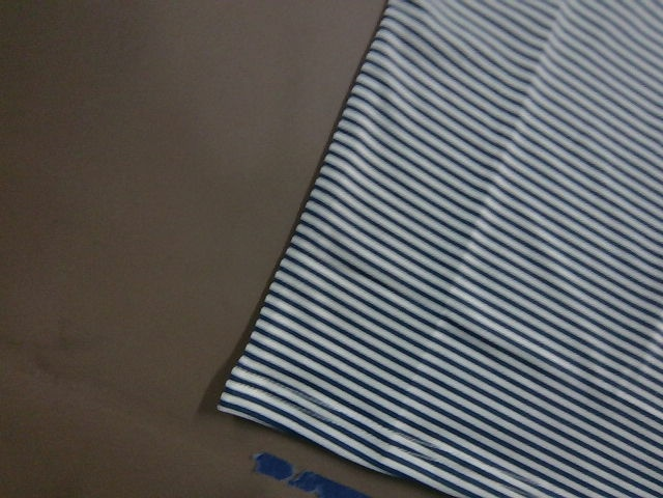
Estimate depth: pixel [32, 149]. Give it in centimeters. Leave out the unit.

21.6

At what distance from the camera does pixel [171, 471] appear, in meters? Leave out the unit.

0.228

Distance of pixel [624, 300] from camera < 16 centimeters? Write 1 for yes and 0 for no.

0

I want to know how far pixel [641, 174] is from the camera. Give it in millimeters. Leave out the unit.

265

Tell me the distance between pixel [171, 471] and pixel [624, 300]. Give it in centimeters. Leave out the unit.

25.4

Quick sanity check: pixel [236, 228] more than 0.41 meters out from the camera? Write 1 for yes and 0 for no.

0

